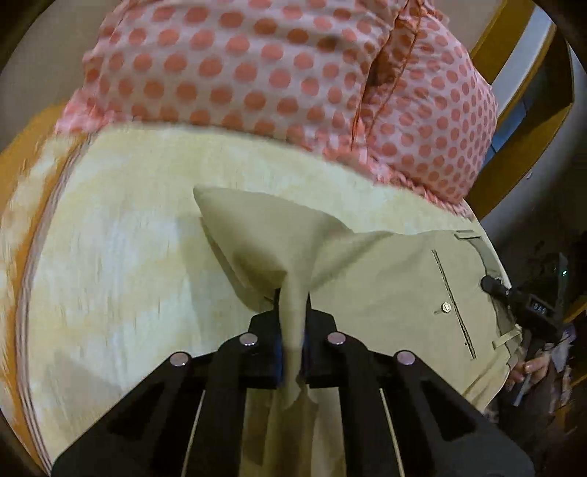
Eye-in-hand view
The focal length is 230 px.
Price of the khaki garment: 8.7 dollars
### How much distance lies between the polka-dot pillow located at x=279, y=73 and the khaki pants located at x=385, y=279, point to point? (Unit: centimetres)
27.3 cm

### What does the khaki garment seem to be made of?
Woven fabric, perhaps cotton

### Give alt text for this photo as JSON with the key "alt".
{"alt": "A gripper holding a khaki garment over a bed with spotted pillows"}

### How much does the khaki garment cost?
8.7 dollars

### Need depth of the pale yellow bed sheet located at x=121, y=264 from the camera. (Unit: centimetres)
12.6 cm

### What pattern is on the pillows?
The pillows have darker polka dots on a pink background.

